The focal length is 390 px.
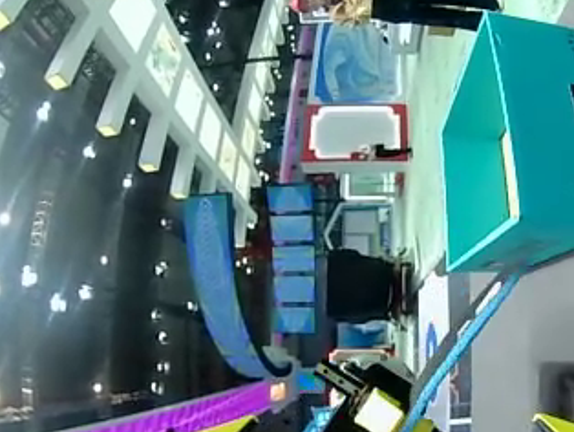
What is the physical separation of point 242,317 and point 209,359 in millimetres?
1477

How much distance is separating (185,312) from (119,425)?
3010 millimetres

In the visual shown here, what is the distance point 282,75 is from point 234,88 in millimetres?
1236

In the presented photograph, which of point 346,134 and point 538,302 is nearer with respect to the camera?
point 538,302

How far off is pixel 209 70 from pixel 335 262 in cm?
530.6

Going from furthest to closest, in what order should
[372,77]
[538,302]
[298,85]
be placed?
[298,85] → [372,77] → [538,302]

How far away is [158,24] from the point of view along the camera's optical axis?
6.95m

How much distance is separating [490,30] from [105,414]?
25.594 ft

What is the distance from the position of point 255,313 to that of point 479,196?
7950 mm

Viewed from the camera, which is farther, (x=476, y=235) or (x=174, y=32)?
(x=174, y=32)

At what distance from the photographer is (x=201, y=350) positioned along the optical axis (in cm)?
856.4

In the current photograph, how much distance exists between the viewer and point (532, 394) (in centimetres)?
51.5

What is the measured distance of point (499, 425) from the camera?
65.5cm

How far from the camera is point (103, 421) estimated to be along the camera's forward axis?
6.03 metres

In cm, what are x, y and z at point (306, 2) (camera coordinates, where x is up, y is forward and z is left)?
(180.9, 296.1, -4.0)

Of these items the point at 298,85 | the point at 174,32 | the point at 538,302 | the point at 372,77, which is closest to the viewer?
the point at 538,302

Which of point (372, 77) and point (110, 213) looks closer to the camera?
point (110, 213)

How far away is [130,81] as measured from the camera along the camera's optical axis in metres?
6.64

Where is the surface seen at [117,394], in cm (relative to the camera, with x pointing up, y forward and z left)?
(-316.1, 651.7, 351.3)

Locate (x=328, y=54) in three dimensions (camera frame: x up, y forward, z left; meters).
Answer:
(3.686, 8.301, -0.724)

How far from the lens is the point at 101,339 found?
6375 mm

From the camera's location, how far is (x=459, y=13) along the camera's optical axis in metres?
2.69

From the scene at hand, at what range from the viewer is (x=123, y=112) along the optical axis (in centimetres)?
667.0
